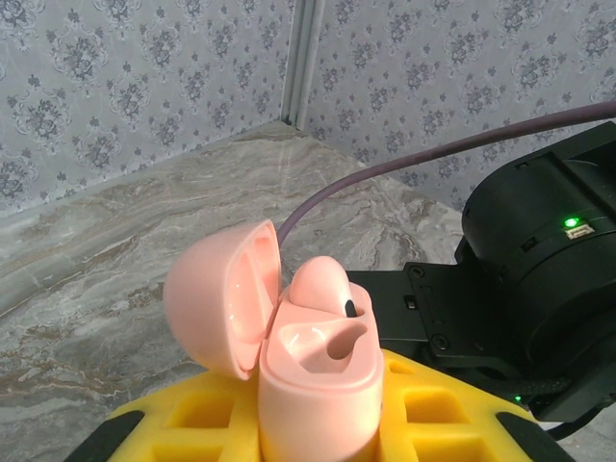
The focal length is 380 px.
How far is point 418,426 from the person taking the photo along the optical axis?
0.060m

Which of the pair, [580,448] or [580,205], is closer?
[580,205]

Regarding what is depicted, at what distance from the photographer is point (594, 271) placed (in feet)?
0.341

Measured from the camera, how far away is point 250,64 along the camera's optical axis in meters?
0.700

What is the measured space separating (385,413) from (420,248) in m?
0.510

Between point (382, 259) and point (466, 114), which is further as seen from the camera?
point (466, 114)

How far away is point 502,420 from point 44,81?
55.2 cm

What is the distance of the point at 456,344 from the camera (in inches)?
4.98

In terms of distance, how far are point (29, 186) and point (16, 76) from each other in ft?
0.447

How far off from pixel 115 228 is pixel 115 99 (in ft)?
0.614

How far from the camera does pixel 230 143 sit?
27.12 inches

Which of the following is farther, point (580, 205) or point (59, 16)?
point (59, 16)

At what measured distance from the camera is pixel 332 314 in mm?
75

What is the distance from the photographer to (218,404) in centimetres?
6.9

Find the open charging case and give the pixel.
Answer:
(318, 376)

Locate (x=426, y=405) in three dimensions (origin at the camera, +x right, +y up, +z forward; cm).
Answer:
(2.3, -3.3, 7.1)

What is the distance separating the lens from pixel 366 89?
736 millimetres

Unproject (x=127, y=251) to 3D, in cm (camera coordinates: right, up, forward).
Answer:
(-21.3, -2.4, 44.9)
